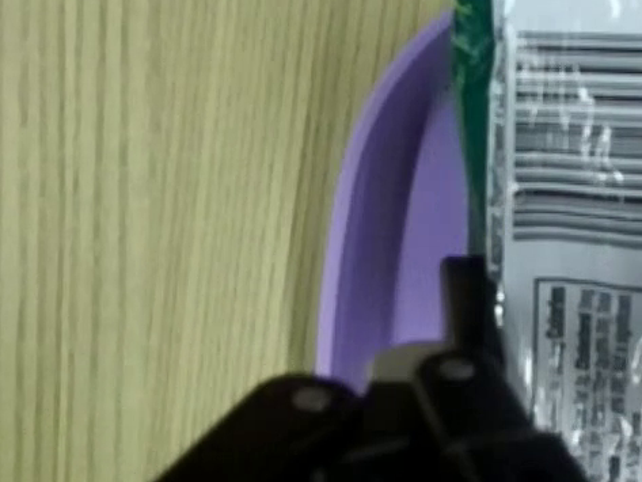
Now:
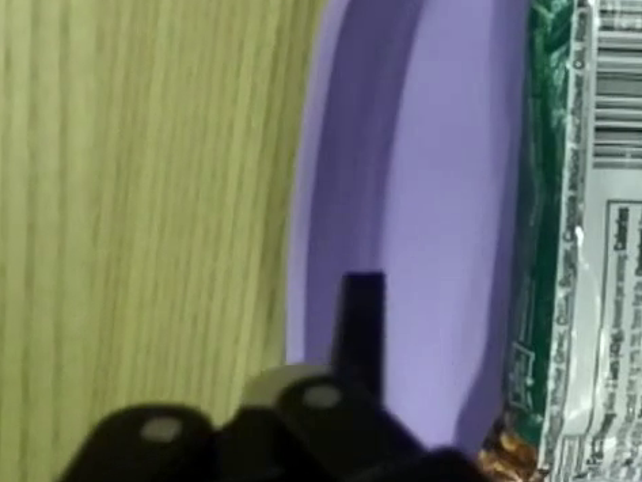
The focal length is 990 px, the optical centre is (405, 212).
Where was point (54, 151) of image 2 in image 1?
[115, 258]
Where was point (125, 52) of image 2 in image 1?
[174, 175]
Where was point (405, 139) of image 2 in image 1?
[410, 242]
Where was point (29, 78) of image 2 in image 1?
[93, 198]
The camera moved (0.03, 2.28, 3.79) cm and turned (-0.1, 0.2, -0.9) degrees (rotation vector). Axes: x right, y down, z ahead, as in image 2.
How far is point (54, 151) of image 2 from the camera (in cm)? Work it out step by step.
Same point in image 1: (115, 258)
Lens distortion: small
Without the rotation = (115, 258) rotated by (0.1, -0.2, 0.9) degrees = (111, 252)
Parallax in y = 252 − 151 = 101 px
Pixels from centre = 252 − 212 = 40 px
Depth = (focal length × move down − pixels from centre × move ahead) / parallax = (990 × 2.28 − 40 × 3.79) / 101 = (2257.2 − 151.6) / 101 = 2105.6 / 101 = 20.8 cm
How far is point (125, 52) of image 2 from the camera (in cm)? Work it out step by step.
Same point in image 1: (174, 175)
Lens distortion: small
Without the rotation = (174, 175) rotated by (0.1, -0.2, 0.9) degrees = (171, 170)
Parallax in y = 170 − 52 = 118 px
Pixels from centre = 170 − 212 = -42 px
Depth = (focal length × move down − pixels from centre × move ahead) / parallax = (990 × 2.28 − (-42) × 3.79) / 118 = (2257.2 − (-159.18)) / 118 = 2416.38 / 118 = 20.5 cm
